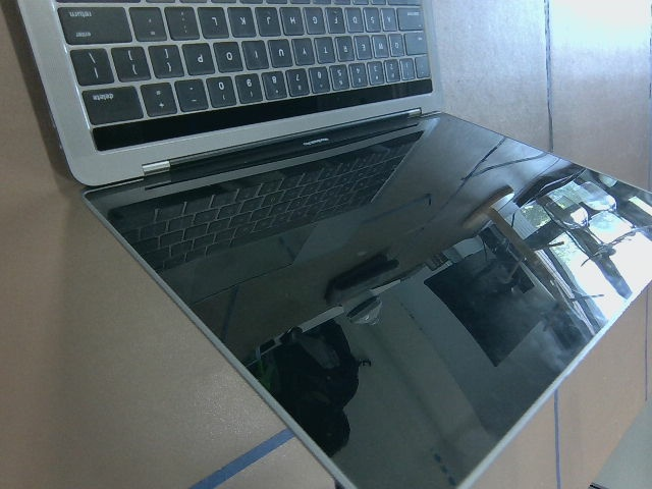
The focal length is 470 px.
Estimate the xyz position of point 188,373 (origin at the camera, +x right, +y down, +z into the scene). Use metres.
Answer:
(-0.082, 0.075, 0.282)

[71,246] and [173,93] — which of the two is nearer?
[71,246]

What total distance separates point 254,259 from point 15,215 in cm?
11.6

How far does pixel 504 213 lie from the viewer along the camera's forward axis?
0.262m

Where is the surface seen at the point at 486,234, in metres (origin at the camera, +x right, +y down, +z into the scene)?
(0.081, -0.006, 0.241)

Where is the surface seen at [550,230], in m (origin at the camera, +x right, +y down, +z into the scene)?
(0.118, -0.009, 0.250)

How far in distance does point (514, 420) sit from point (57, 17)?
24.9 cm

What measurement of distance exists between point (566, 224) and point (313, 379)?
17.8 cm

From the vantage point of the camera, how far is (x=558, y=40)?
570 mm

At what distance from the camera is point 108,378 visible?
251 millimetres

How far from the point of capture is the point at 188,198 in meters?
0.235

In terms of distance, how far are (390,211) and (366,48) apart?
0.158 metres

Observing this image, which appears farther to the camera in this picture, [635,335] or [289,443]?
[635,335]

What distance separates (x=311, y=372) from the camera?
0.153 metres

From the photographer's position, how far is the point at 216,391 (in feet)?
0.969

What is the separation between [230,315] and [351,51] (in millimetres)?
238

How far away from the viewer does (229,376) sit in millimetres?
301

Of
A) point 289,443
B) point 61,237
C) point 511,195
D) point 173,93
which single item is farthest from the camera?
point 289,443

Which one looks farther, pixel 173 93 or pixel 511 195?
pixel 511 195

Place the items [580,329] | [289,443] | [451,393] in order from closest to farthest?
[451,393], [580,329], [289,443]

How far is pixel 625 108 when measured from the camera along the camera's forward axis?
0.745 metres

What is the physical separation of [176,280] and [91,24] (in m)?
0.136

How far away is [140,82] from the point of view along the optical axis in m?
0.242
